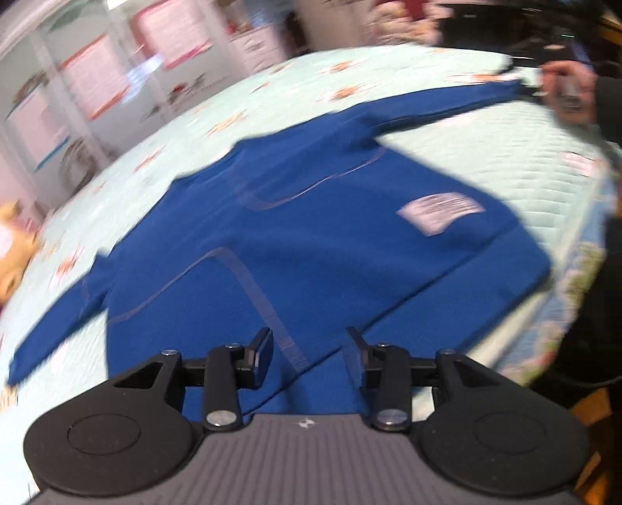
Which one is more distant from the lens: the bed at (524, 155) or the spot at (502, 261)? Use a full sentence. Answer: When the bed at (524, 155) and the spot at (502, 261) are compared by camera distance, the farther is the bed at (524, 155).
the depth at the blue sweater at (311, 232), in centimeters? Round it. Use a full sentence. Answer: The blue sweater at (311, 232) appears at a camera distance of 26 centimeters.
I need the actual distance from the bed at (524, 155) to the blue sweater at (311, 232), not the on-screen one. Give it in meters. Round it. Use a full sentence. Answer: In the real scene, the bed at (524, 155) and the blue sweater at (311, 232) are separated by 0.27 meters, point to point.
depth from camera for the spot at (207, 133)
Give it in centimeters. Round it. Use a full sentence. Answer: Along the camera's viewing axis, the spot at (207, 133) is 74 centimeters out.
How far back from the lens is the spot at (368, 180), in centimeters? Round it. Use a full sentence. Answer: The estimated depth of the spot at (368, 180) from the camera is 29 centimeters.
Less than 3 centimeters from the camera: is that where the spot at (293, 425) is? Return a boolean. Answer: False
